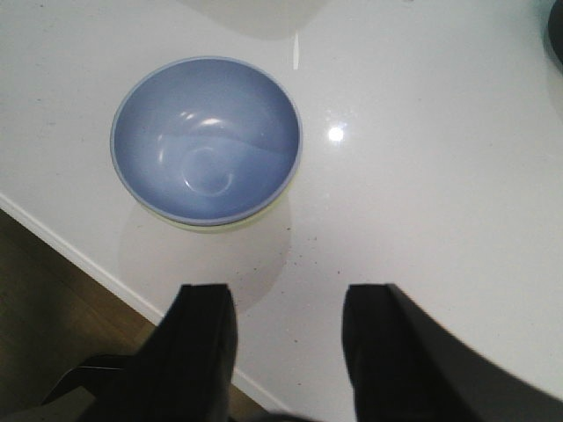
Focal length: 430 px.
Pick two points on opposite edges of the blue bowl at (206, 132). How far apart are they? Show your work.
Actual span: about 13.3 cm
Edges: (111, 141), (300, 141)
Span in the image = 300 - 111 = 189 px
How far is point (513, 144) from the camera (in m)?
0.38
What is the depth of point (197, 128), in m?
0.36
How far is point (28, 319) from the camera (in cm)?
104.0
